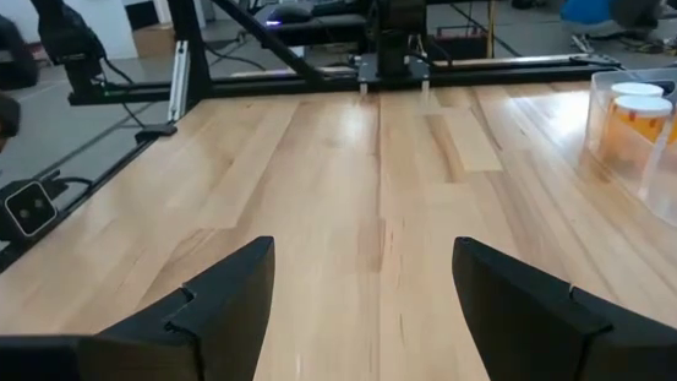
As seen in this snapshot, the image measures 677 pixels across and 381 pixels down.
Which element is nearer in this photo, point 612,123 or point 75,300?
point 75,300

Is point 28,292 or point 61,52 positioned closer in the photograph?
point 28,292

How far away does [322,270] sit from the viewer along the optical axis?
0.321m

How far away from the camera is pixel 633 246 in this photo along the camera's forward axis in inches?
12.56

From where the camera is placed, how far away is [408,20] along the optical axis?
0.633 m

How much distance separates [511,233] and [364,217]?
13.0cm

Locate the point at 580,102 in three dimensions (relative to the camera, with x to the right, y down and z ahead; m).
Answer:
(0.364, -0.133, 0.592)

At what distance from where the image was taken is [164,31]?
13.054ft

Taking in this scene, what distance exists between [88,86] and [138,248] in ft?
1.774

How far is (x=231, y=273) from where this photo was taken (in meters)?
0.079

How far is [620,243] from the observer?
0.324m

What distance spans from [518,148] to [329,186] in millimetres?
236

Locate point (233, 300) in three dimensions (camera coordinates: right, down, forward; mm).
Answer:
(-19, 20, 71)

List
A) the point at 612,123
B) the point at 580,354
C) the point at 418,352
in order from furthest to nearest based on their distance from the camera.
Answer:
1. the point at 612,123
2. the point at 418,352
3. the point at 580,354

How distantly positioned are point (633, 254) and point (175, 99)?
2.140ft

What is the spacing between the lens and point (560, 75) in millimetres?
684

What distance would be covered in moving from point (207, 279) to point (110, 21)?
489.3 centimetres

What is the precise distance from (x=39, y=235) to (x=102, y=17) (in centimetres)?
456.0

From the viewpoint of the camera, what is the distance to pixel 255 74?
835 mm

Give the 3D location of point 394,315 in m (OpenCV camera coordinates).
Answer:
(0.039, 0.087, 0.277)

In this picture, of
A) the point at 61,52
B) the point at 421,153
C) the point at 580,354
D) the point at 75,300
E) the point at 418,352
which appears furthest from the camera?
the point at 61,52

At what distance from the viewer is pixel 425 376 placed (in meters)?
0.237

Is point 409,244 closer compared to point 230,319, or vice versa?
point 230,319
